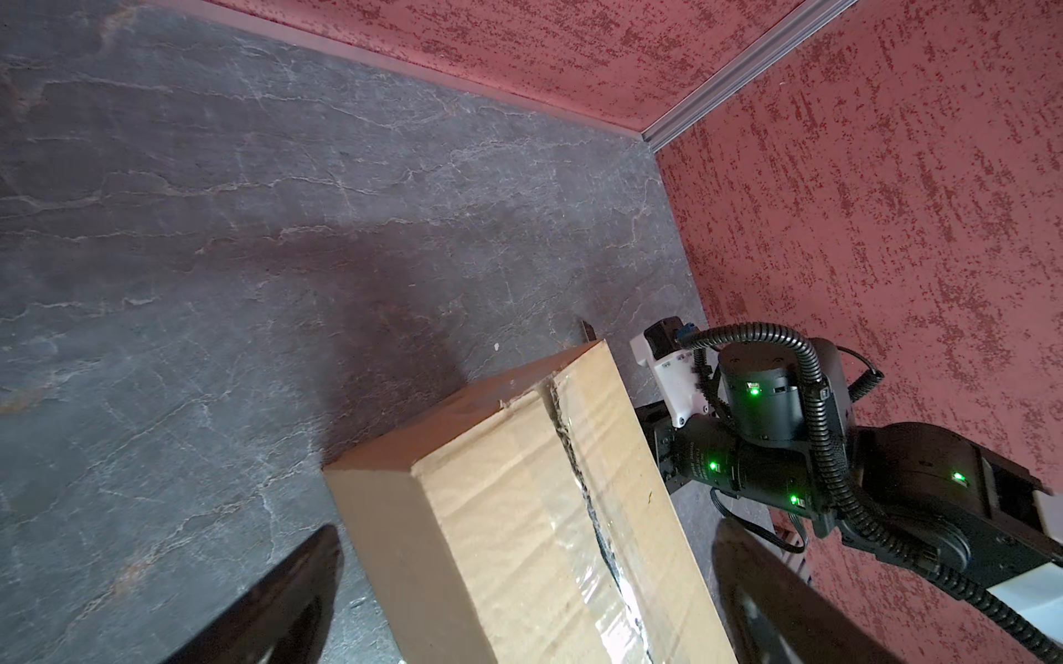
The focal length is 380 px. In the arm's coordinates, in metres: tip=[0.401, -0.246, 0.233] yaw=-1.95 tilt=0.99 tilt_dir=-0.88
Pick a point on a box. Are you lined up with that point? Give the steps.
Box: pixel (507, 513)
Where the gripper would land if it went straight down: (427, 525)
Gap right in the picture: about 0.032 m
Gap up in the picture: about 0.003 m
Picture right, in the arm's axes = (cos(yaw), sin(yaw)) = (cos(-1.95), sin(-1.95)) = (-0.370, -0.929)
Picture up, in the arm's axes = (-sin(yaw), cos(yaw)) = (0.929, -0.370)
Move = gap right * picture right + gap up * picture up = 0.032 * (-0.370, -0.929) + 0.003 * (0.929, -0.370) = (-0.009, -0.031) m
Goal = tip + move = (0.401, -0.246) + (-0.009, -0.031) = (0.392, -0.277) m
Length of the move = sqrt((-0.009)^2 + (-0.031)^2) = 0.032 m
Lined up (within 0.02 m)? 0.032 >= 0.02, so no
